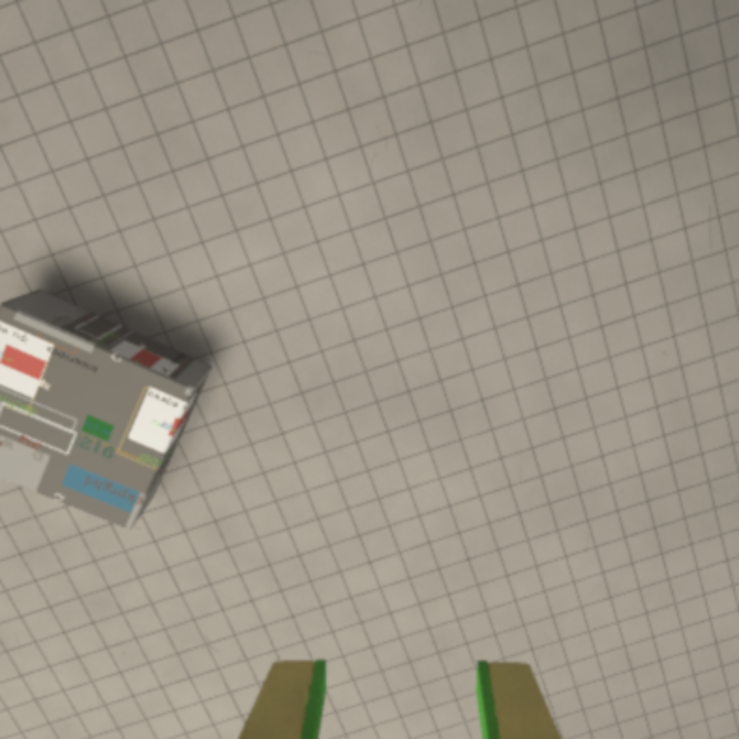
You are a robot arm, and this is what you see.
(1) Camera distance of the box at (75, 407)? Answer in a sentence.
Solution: The box at (75, 407) has a depth from the camera of 258 millimetres.
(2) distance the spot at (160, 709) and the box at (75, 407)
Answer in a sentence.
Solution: Measured point to point, the spot at (160, 709) and the box at (75, 407) are 162 millimetres apart.
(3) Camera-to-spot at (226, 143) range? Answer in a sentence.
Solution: From where the picture was taken, the spot at (226, 143) is about 261 millimetres away.
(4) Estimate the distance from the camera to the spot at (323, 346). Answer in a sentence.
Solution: Along the camera's viewing axis, the spot at (323, 346) is 282 millimetres out.
